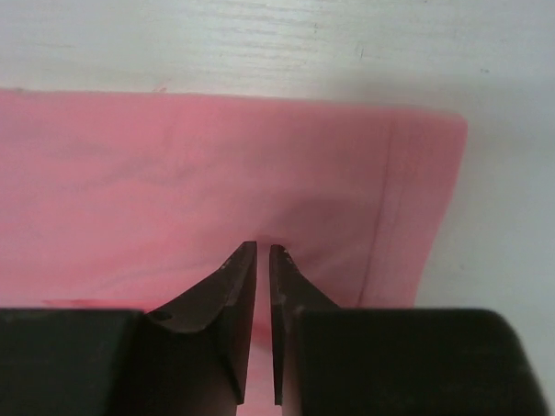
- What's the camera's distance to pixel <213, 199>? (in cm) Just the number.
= 16
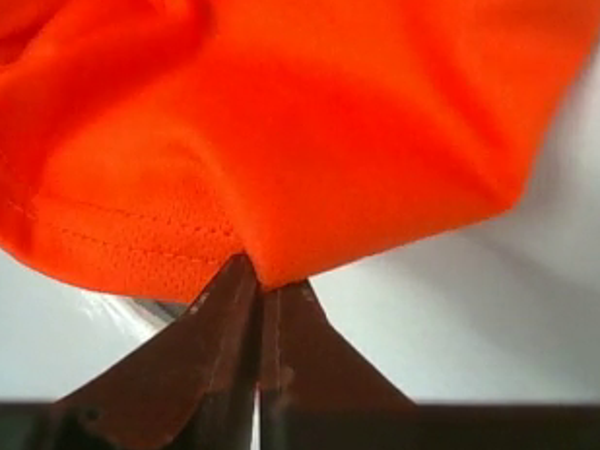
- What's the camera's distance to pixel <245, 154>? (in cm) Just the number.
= 16
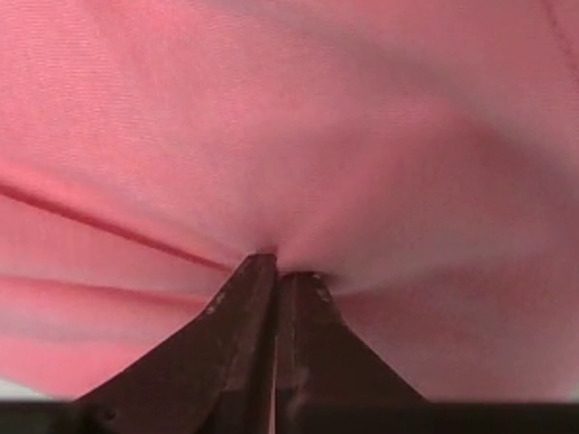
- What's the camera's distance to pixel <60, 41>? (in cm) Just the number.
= 14
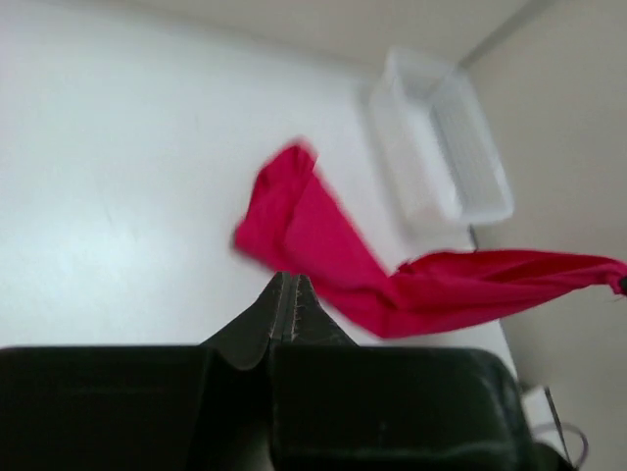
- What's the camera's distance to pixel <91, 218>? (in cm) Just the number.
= 44
